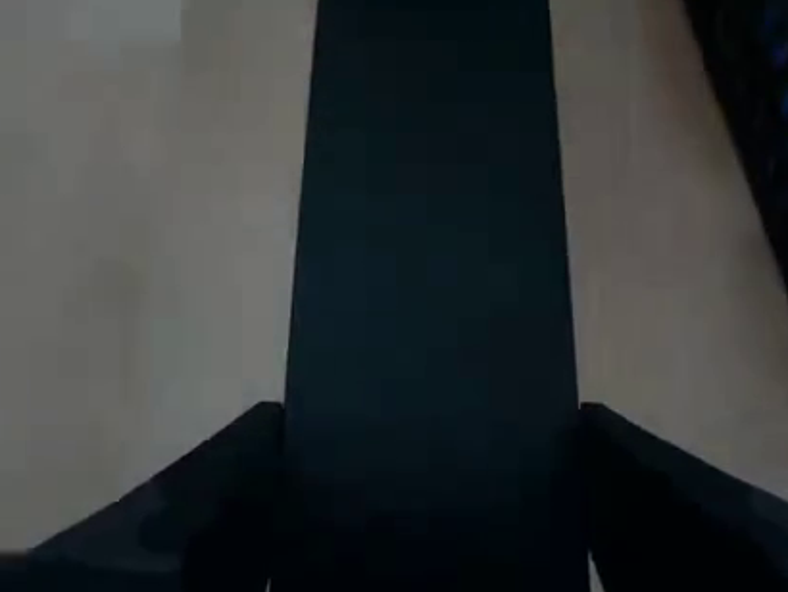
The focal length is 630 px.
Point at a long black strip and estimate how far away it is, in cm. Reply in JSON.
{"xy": [431, 567], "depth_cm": 8.6}
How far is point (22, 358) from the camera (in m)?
0.210
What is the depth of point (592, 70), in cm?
24.4
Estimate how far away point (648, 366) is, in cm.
21.1
